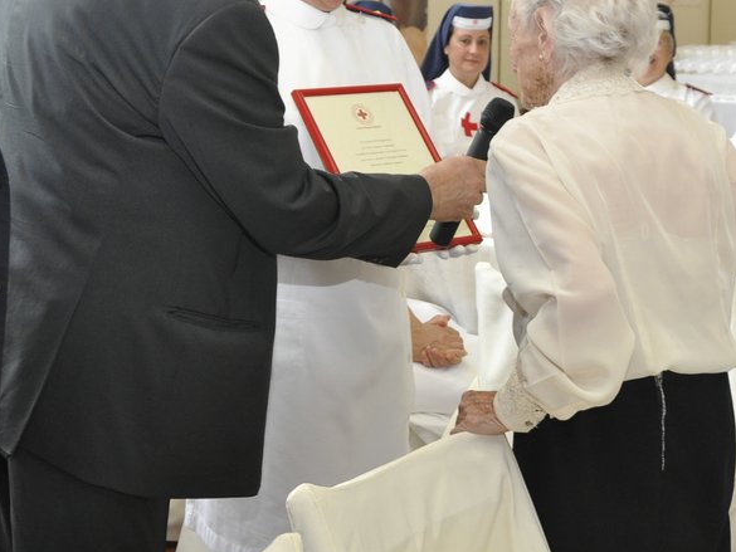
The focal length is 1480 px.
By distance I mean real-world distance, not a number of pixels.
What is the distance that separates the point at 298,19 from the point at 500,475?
154 centimetres

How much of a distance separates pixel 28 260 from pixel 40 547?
402mm

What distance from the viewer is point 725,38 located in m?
15.6

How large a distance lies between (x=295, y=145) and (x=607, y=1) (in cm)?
57

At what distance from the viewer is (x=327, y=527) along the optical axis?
1764mm

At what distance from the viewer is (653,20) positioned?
2.32 m

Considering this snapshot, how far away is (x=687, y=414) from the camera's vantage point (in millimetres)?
2322

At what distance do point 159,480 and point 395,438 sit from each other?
1.18 meters

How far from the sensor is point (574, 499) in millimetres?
2310

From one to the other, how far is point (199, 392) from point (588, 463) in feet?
2.06

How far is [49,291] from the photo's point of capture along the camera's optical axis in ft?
6.50

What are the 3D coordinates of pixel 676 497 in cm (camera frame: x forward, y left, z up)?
(233, -47, -34)

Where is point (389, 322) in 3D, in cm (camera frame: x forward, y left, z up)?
(314, -4, -9)

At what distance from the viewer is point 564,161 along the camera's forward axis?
2173 mm

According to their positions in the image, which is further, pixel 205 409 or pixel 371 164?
pixel 371 164

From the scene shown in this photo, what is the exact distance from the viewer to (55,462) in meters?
2.05

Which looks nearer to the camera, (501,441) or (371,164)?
(501,441)

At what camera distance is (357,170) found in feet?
8.45

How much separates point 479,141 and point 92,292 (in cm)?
121

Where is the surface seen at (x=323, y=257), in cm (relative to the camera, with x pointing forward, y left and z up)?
(211, 6, 3)
